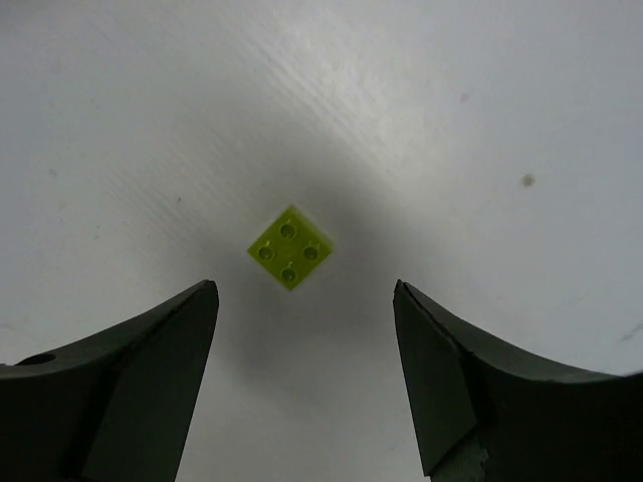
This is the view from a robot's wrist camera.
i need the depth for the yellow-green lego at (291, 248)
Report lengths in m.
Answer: 0.197
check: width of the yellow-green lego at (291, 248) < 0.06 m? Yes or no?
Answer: Yes
